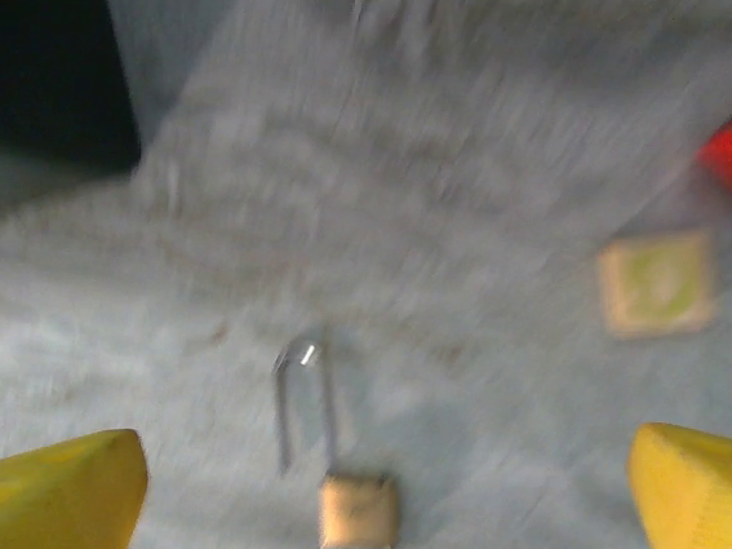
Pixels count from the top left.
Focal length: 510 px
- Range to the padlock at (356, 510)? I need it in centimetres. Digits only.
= 19.9
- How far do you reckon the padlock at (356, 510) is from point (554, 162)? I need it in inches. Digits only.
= 6.1
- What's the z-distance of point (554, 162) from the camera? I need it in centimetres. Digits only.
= 18.4
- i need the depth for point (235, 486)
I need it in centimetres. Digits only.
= 22.3
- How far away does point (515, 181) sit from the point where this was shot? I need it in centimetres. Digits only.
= 18.8
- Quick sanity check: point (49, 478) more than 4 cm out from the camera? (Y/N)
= Y
